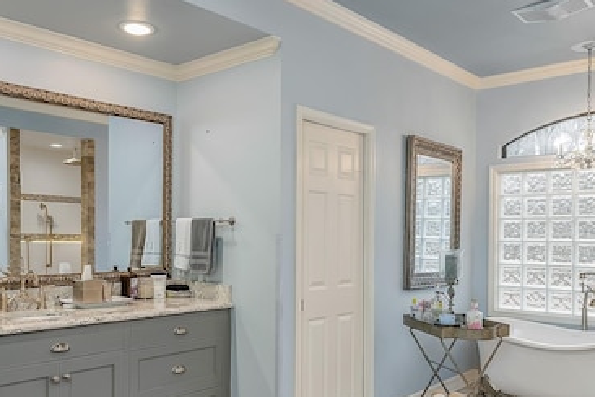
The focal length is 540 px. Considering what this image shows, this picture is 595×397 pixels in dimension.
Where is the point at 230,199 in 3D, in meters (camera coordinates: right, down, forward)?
(-0.44, 0.01, 3.42)

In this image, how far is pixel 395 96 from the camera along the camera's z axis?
13.8 ft

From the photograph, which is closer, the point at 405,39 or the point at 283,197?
the point at 283,197

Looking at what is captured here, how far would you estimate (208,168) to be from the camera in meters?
3.55

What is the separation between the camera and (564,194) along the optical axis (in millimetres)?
4842

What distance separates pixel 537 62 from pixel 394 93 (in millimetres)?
1436

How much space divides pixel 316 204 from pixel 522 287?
99.7 inches

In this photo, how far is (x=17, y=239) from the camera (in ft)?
9.68

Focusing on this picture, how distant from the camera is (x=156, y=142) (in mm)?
3638

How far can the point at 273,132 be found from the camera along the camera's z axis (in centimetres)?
321

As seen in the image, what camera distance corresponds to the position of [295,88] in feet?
10.9

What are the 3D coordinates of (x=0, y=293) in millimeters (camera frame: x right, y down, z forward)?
(-1629, 521, 2799)

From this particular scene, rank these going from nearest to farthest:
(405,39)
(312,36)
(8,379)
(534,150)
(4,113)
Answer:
(8,379)
(4,113)
(312,36)
(405,39)
(534,150)

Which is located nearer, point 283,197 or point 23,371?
point 23,371

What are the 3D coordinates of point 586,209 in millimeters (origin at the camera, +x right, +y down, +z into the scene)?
(2420, 104, 4739)

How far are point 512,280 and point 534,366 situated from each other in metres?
1.19

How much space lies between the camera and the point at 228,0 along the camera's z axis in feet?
9.64

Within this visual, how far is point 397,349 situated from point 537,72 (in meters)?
2.70

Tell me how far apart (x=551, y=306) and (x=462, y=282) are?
75cm

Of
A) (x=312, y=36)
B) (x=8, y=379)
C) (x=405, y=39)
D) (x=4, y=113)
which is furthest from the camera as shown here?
(x=405, y=39)

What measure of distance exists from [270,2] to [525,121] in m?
2.88

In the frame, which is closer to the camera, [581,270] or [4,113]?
[4,113]

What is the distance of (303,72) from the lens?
11.1 ft
